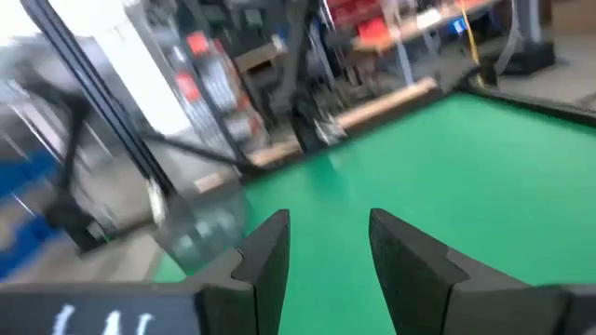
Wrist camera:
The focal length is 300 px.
Nearer to camera: the spot at column 560, row 276, or the spot at column 448, row 60?
Answer: spot at column 560, row 276
Nearer to camera: the spot at column 442, row 189, or the spot at column 422, row 241?
Answer: spot at column 422, row 241
Nearer to camera: the spot at column 148, row 133, or the spot at column 399, row 49?
Answer: spot at column 148, row 133
What is the distance between the camera and the spot at column 54, row 36? Measure in m. Digits only.
Answer: 0.523
How far from the spot at column 148, row 133 is the spot at column 442, row 189? Measure in m. Digits only.
Answer: 0.588
I'd like to know the distance between the spot at column 560, row 276 and the spot at column 54, row 36. Measure in m. Digits only.
Answer: 0.778
